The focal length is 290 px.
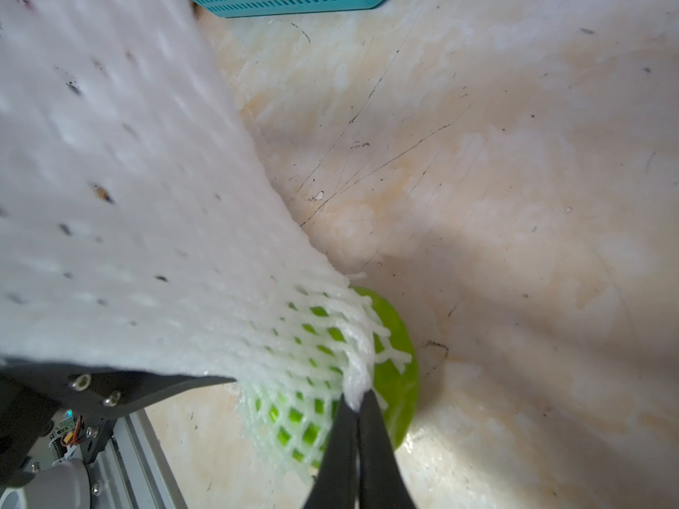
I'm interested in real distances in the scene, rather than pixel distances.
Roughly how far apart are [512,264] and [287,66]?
0.845 ft

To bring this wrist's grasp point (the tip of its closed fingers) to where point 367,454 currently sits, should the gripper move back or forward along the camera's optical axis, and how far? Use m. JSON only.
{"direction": "back", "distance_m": 0.025}

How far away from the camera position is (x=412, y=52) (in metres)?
0.19

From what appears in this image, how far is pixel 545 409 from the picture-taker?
0.382ft

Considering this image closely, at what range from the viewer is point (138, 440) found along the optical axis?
27.7 centimetres

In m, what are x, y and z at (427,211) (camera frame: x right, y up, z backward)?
(0.051, 0.023, -0.163)

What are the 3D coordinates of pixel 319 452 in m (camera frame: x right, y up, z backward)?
(-0.007, -0.073, -0.114)

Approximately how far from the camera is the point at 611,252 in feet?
0.37

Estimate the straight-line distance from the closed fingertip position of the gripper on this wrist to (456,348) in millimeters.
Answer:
70

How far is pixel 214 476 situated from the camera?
216 mm

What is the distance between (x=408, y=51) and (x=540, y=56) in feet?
0.28

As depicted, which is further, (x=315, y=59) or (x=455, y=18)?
(x=315, y=59)

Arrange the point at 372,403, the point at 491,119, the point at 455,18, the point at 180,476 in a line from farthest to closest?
the point at 180,476 > the point at 455,18 > the point at 491,119 > the point at 372,403

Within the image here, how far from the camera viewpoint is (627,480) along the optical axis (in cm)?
10.0

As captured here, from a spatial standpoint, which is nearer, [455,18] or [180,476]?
[455,18]

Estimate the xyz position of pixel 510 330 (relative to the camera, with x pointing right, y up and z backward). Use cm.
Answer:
(7.9, -3.3, -12.9)

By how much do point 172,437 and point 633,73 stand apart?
0.38m

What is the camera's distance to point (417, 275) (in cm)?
15.9

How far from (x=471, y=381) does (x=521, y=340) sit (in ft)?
0.10

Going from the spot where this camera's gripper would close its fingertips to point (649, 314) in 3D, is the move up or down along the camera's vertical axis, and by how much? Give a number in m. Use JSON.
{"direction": "up", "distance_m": 0.028}

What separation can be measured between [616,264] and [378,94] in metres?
0.17

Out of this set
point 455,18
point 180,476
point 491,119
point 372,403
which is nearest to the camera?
point 372,403

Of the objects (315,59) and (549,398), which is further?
(315,59)

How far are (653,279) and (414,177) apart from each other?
0.11 metres

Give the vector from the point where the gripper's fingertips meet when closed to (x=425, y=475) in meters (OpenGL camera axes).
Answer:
(0.037, -0.050, -0.042)

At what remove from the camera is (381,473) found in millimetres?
65

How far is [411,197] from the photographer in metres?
0.17
